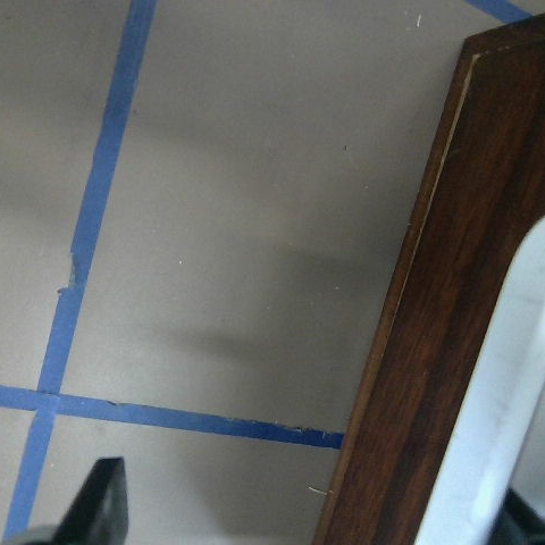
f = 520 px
Input: the handle seen at (525, 341) less than 100 mm from the end effector fingertips
Reply YES or NO.
Output: YES.
